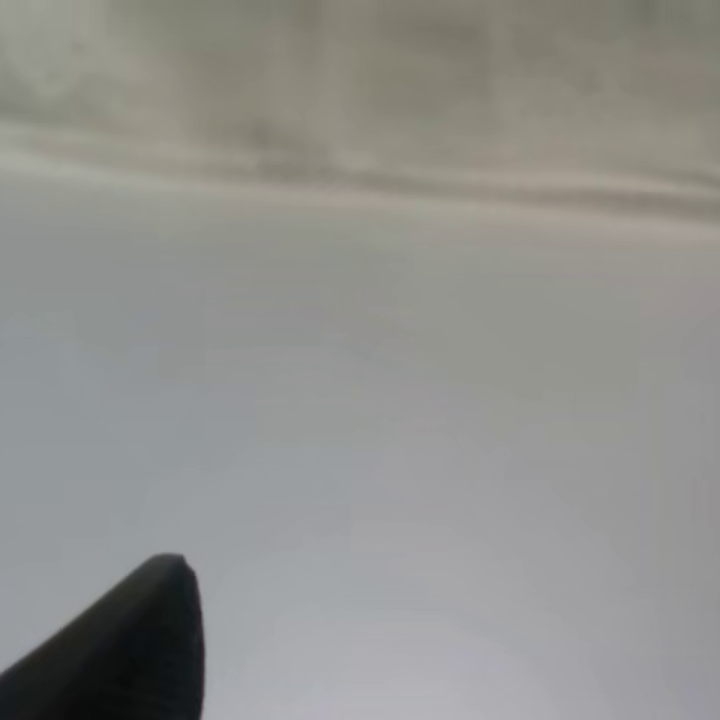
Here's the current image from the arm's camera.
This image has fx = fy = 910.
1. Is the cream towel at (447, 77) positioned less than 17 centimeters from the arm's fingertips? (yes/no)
yes
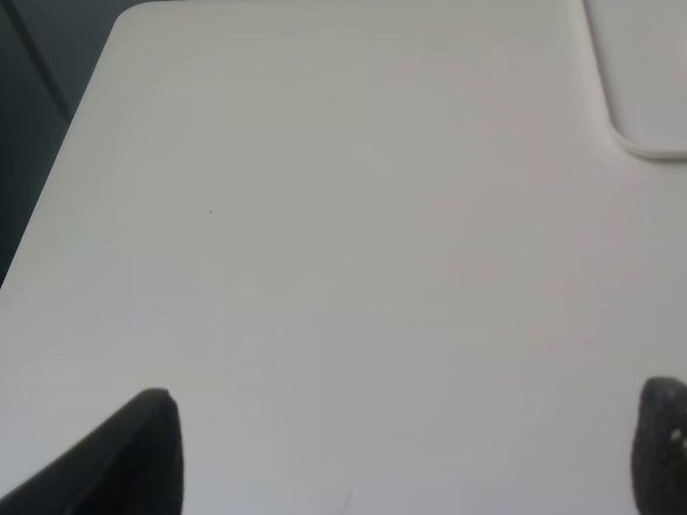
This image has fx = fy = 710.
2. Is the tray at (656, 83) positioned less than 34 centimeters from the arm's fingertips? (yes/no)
no
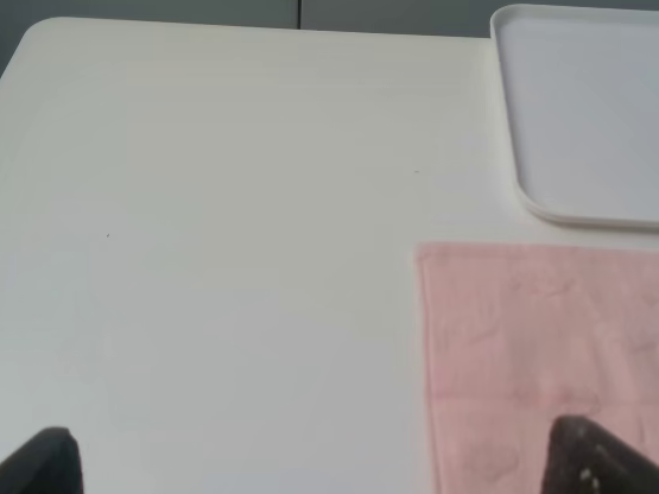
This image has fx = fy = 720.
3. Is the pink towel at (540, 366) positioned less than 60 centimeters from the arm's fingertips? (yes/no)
yes
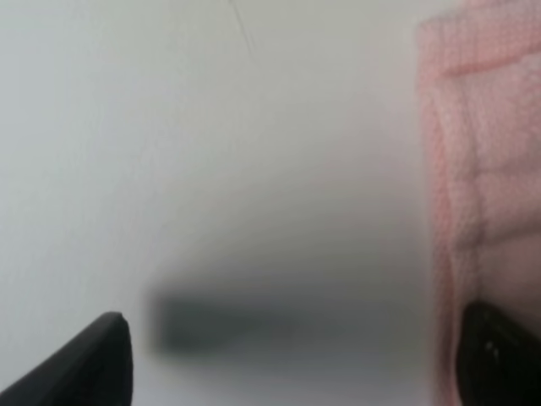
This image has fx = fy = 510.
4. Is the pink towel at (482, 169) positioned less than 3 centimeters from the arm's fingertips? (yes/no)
no
